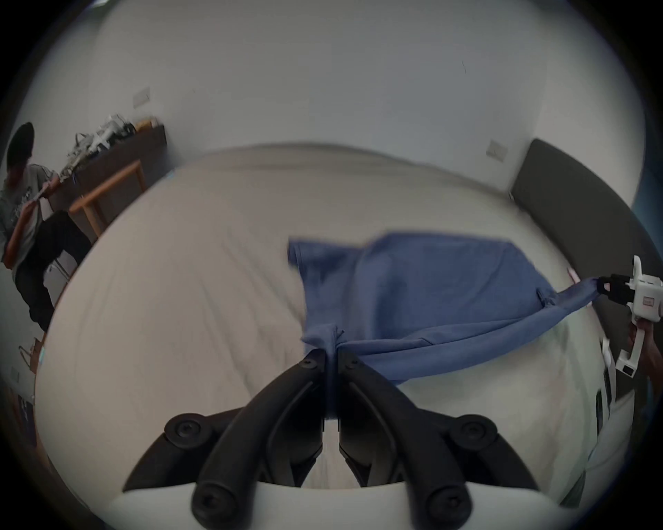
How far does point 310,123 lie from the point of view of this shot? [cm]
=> 79.9 centimeters
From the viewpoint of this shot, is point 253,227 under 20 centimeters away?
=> no
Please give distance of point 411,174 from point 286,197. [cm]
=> 52.9 centimeters
